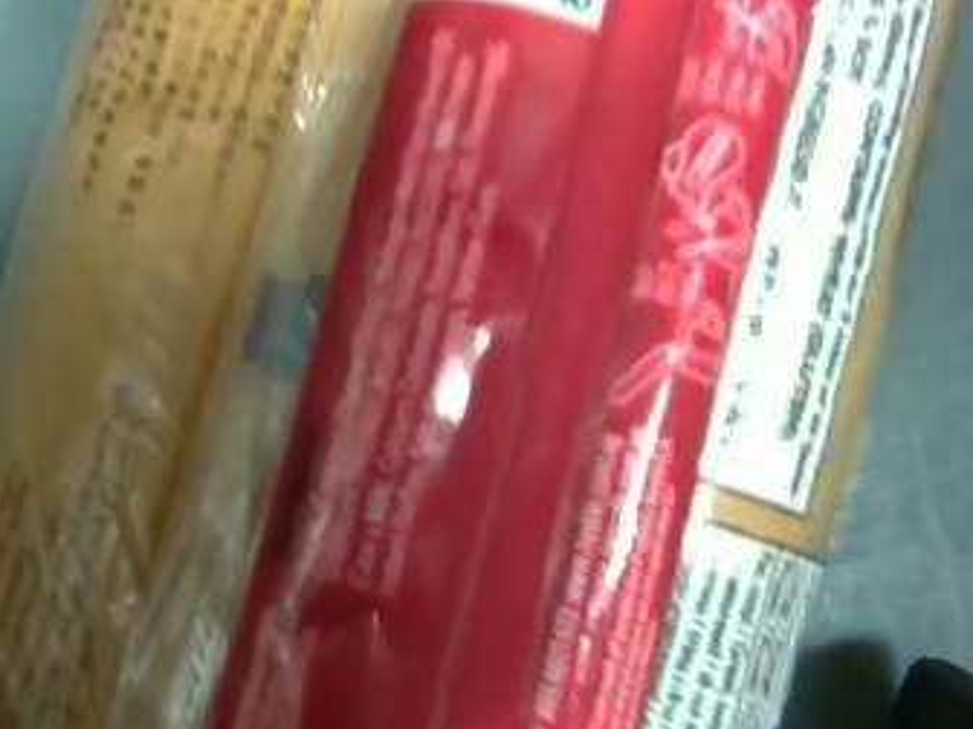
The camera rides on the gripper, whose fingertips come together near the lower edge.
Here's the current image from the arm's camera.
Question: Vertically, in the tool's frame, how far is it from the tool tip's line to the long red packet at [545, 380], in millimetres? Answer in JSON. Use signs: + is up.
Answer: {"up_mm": 43}

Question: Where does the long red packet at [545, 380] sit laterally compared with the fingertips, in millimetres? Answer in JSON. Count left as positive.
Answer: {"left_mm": -13}

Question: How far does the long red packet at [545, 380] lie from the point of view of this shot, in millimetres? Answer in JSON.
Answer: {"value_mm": 66}

